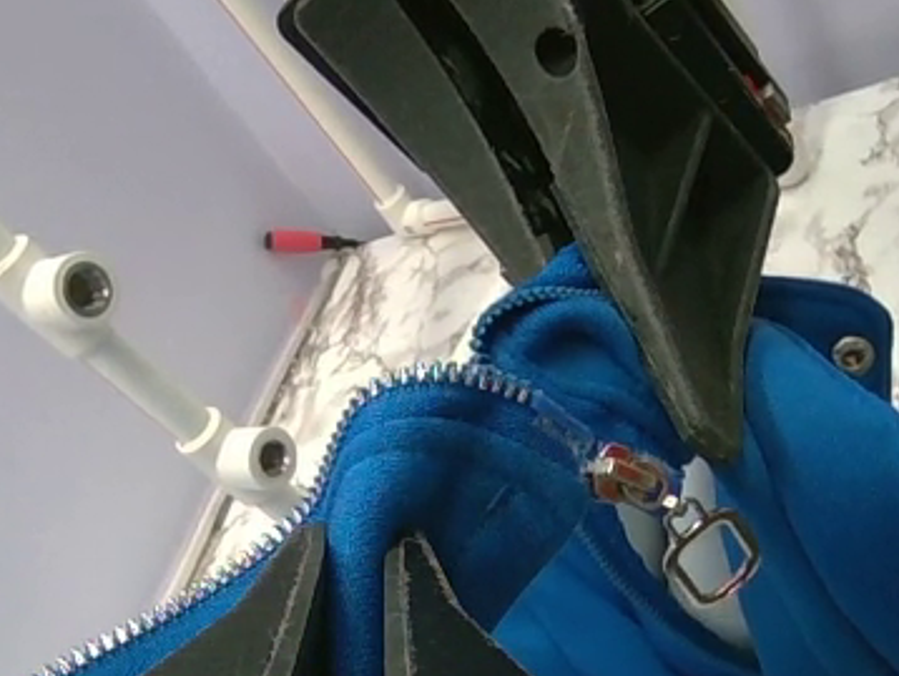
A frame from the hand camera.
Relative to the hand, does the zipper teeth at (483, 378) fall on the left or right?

Right.

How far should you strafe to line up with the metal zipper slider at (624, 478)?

Right by 44 millimetres.

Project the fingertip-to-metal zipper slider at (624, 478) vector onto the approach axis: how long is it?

20 millimetres.

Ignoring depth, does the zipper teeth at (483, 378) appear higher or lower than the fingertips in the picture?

Higher.

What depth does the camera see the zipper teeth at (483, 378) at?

149 millimetres.

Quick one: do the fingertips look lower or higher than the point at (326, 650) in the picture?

Higher.

